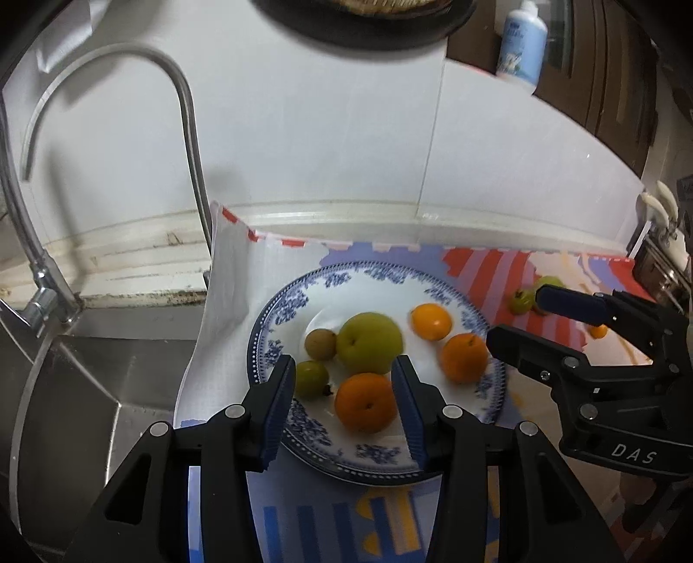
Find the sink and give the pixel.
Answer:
(87, 376)

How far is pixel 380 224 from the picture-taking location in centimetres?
30.6

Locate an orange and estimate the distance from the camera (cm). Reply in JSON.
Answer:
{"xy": [366, 402], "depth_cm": 15.2}

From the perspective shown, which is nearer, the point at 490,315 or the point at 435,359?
the point at 435,359

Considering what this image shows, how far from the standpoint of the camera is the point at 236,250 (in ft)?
0.738

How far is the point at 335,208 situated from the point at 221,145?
149mm

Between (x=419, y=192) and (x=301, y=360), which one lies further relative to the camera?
(x=419, y=192)

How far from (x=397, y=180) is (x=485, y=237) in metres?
0.157

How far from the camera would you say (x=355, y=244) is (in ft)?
1.028

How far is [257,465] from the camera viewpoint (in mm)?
64

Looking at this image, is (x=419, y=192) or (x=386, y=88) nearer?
(x=386, y=88)

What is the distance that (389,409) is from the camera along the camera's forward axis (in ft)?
0.504

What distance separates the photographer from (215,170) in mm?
242

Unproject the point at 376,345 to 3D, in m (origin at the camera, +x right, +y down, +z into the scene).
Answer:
(0.023, 0.035, 0.178)

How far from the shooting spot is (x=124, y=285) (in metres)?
0.259

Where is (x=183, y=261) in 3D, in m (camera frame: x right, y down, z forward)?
(-0.197, -0.040, 0.286)

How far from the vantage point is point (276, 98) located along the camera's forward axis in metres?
0.201

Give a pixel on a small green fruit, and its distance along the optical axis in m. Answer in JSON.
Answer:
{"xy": [309, 379], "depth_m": 0.175}

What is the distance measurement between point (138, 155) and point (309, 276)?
24.9cm

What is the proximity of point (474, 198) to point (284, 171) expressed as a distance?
24.3 centimetres
